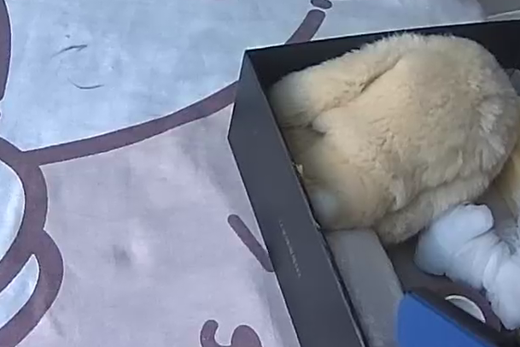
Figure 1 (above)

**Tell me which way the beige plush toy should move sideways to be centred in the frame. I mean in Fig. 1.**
Left

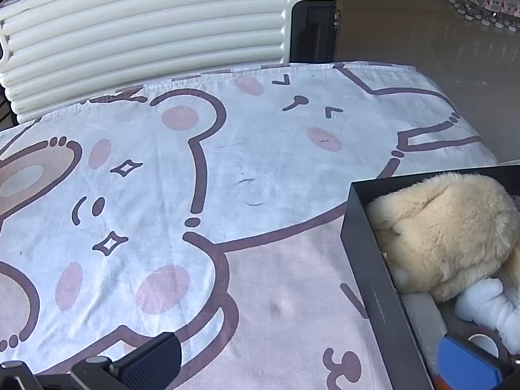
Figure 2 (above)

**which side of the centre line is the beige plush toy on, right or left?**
Right

